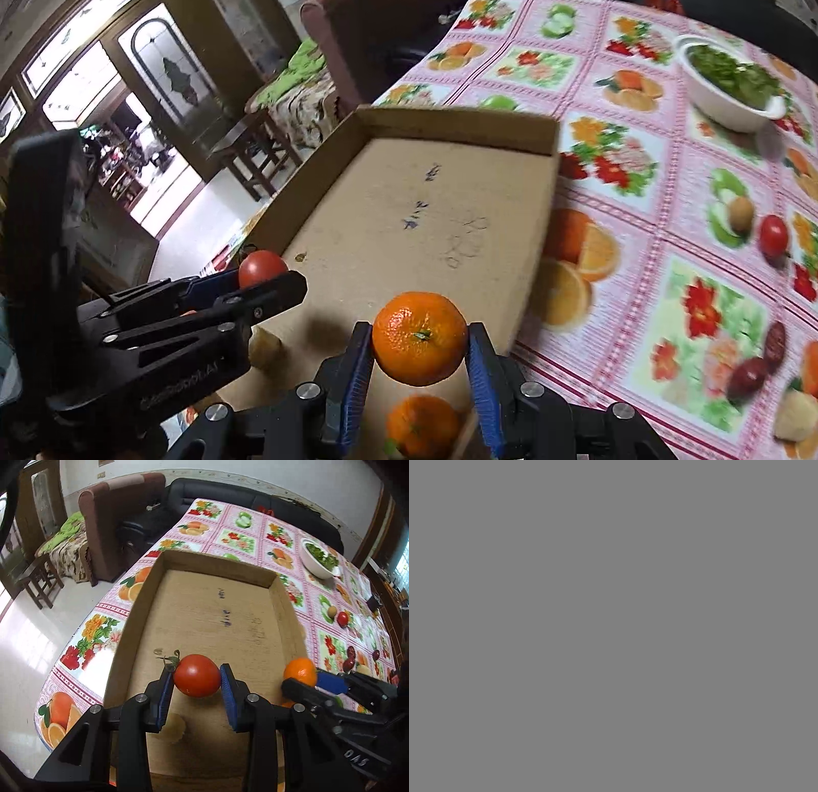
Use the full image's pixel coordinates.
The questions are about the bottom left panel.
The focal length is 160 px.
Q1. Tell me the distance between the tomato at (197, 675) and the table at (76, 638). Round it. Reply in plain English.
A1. About 18 centimeters.

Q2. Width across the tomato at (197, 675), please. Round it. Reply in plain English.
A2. Somewhere near 3 centimeters.

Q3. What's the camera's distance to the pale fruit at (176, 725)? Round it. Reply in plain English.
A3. Its depth is about 11 centimeters.

